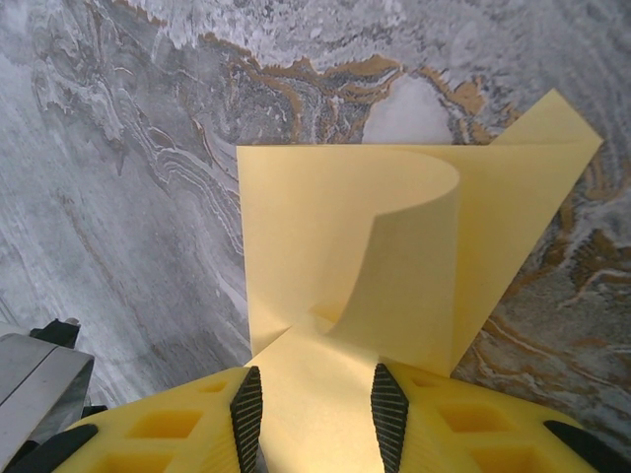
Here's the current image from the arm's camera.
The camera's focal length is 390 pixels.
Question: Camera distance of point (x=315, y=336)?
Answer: Approx. 105 millimetres

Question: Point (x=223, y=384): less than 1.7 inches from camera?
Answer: No

